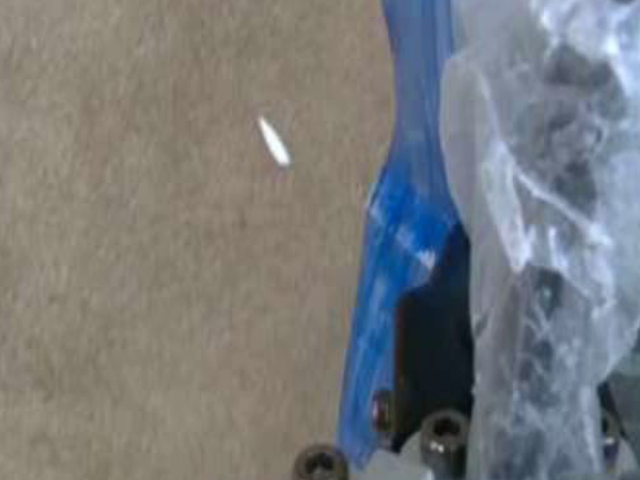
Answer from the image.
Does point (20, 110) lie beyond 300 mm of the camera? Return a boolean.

true

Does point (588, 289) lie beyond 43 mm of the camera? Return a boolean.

true

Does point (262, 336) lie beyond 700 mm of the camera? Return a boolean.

false

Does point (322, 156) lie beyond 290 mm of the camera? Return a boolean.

true

